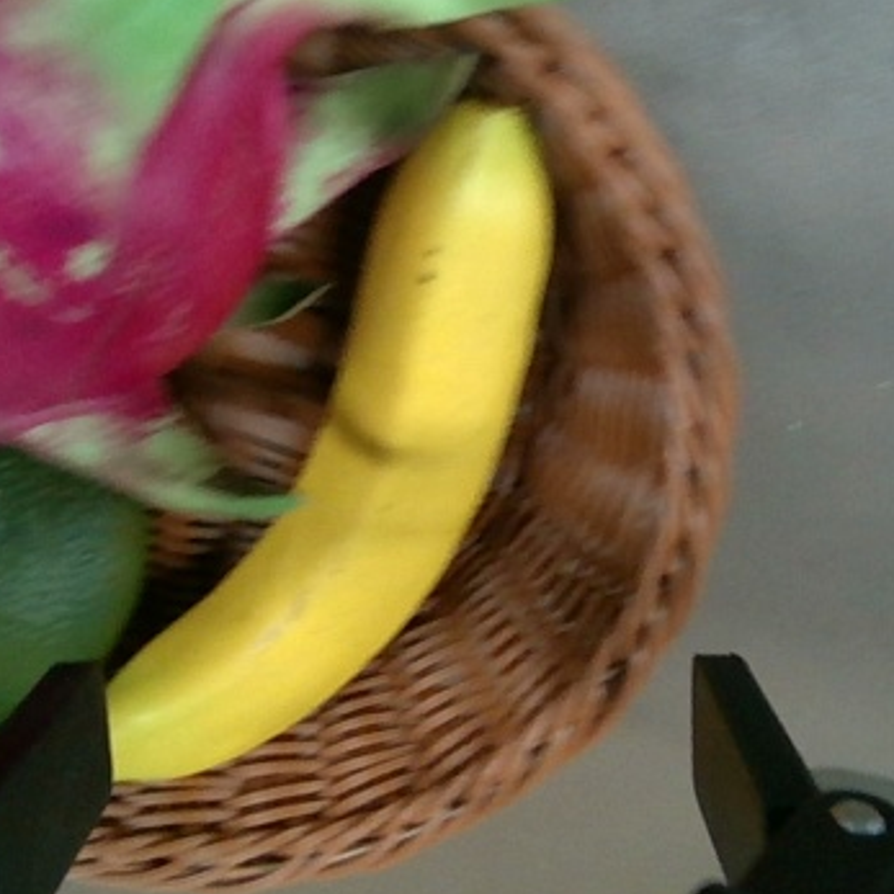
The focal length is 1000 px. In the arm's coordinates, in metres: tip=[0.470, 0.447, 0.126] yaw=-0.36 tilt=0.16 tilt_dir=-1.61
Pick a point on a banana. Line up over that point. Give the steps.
Banana: at (398, 467)
Where the gripper would land: (402, 493)
Offset right in the image ≈ -0.001 m
Offset up in the image ≈ 0.007 m
Image right, in the arm's axes = (cos(yaw), sin(yaw)) = (cos(-0.36), sin(-0.36)) = (0.936, -0.352)
Image up, in the arm's axes = (-sin(yaw), cos(yaw)) = (0.352, 0.936)
Move = offset right × image right + offset up × image up = -0.001 × (0.936, -0.352) + 0.007 × (0.352, 0.936) = (0.002, 0.007) m
Goal = tip + move = (0.470, 0.447) + (0.002, 0.007) = (0.472, 0.454) m
Length of the move = √(0.002² + 0.007²) = 0.007 m
Lined up before the move (within 0.02 m)? 0.007 < 0.02, so yes
